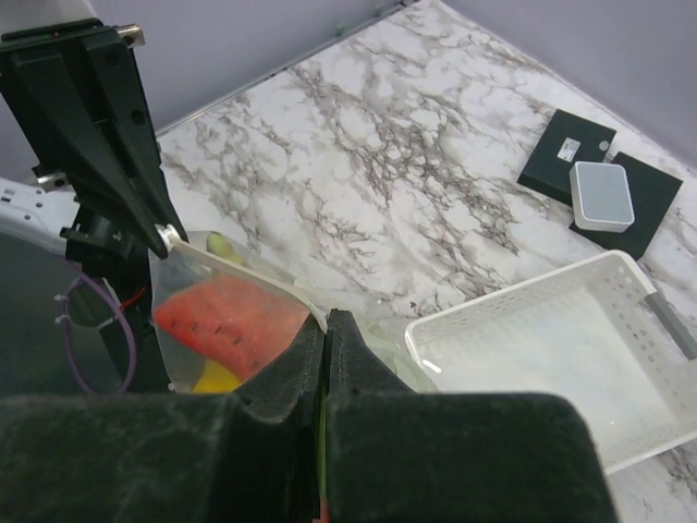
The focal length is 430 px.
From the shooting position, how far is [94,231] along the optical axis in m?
0.49

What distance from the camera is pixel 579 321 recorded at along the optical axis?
22.01 inches

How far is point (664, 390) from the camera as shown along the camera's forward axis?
50.5 cm

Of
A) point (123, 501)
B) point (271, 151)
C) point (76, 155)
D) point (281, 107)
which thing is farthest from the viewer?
point (281, 107)

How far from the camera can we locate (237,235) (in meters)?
0.65

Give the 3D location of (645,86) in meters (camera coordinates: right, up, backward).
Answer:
(0.466, 0.282, -0.669)

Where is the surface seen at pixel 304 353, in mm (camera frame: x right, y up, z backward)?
(-11, -21, -101)

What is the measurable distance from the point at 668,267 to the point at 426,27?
0.62 meters

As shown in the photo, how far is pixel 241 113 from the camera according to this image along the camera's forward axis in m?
0.77

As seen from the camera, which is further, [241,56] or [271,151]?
[241,56]

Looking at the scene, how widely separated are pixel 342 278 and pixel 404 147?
0.26 m

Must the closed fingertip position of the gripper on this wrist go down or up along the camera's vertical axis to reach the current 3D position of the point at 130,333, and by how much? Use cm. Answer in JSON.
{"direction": "down", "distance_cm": 6.5}

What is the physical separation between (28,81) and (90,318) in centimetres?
46.5

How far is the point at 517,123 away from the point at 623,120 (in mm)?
180

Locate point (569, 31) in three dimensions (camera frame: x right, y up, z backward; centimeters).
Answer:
(37.1, 39.9, -72.1)

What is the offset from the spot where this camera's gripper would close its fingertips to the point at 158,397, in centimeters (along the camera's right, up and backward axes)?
(-0.9, 0.9, 11.6)

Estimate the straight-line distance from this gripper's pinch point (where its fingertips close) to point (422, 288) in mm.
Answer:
458

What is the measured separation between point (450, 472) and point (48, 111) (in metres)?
0.27

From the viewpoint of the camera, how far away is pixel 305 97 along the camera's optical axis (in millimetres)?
777

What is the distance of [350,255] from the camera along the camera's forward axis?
62.4cm

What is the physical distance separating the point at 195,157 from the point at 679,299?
761 millimetres

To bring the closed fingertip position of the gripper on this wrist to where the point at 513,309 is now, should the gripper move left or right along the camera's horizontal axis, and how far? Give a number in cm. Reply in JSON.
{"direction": "right", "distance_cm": 21.9}

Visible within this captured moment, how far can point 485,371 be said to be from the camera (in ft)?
1.76

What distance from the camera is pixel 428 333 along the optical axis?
52.5 centimetres

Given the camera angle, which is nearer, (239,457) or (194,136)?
(239,457)

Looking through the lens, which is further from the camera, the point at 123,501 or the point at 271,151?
the point at 271,151

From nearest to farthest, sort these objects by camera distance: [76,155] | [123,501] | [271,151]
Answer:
1. [123,501]
2. [76,155]
3. [271,151]
